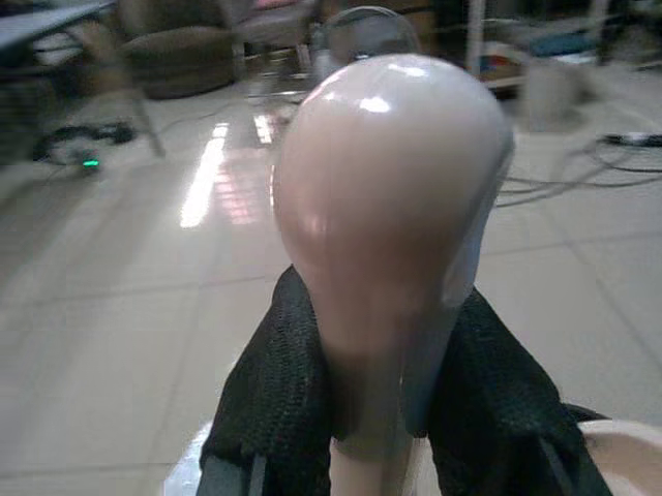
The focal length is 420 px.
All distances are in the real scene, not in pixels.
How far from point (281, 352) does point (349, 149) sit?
1.36 inches

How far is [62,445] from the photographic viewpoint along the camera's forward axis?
2.830ft

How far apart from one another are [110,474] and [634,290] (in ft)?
3.843

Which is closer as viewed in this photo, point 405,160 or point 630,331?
point 405,160

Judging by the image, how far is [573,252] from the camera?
3.494ft

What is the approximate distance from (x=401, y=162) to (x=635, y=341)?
1.017m

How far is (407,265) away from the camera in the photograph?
7.2 cm

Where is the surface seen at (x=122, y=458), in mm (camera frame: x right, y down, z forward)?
(-420, 410, 828)

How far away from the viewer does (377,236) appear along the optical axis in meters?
0.071

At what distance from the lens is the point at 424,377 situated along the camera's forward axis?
0.213 feet

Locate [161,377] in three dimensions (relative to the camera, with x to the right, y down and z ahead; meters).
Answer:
(-0.392, 0.288, 0.949)

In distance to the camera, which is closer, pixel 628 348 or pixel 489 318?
pixel 489 318

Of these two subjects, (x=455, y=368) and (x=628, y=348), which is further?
(x=628, y=348)

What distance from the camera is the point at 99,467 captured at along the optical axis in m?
0.823

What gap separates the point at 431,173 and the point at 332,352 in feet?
0.108

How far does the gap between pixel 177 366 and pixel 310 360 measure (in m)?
1.005

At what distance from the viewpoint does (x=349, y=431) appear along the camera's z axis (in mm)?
73

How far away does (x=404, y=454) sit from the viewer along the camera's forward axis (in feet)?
0.273

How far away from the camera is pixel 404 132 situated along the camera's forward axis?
0.225 ft

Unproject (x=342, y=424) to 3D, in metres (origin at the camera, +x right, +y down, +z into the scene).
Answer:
(0.001, 0.029, 0.071)

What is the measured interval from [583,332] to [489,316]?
97.2 centimetres
